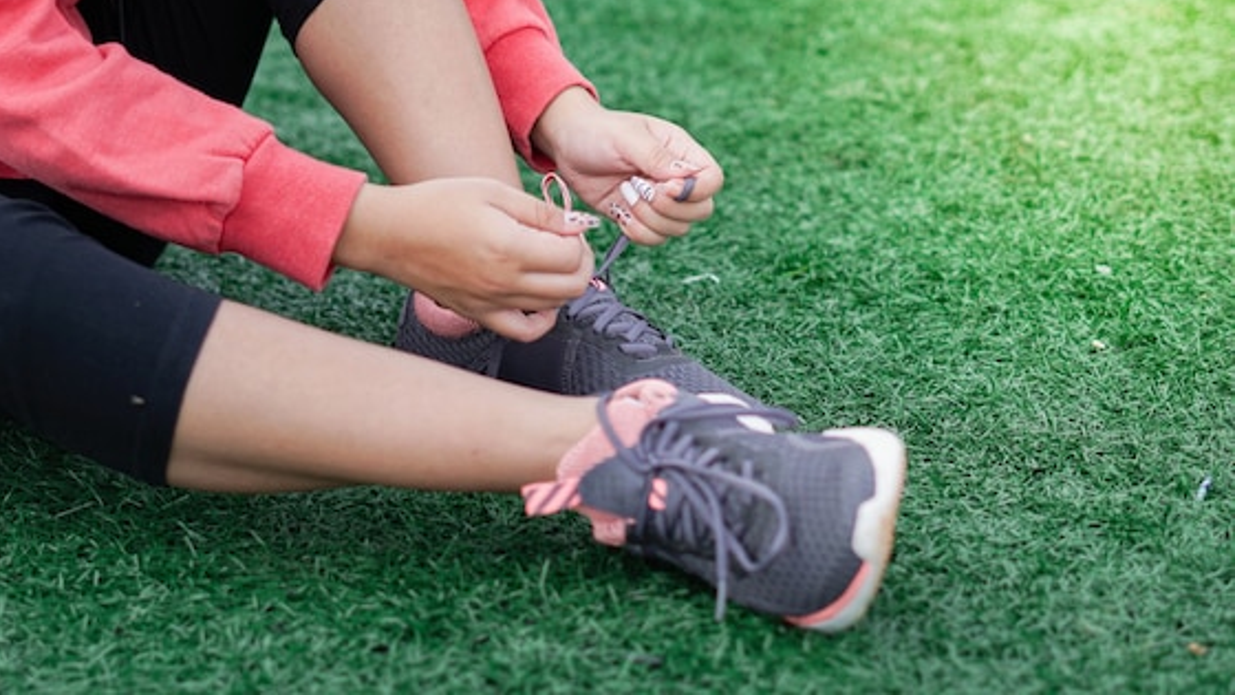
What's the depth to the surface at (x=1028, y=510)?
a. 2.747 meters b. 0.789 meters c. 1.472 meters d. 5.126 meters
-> c
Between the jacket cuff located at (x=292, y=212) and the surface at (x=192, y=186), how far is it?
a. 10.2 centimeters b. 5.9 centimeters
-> b
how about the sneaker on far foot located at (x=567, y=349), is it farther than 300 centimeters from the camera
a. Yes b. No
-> b
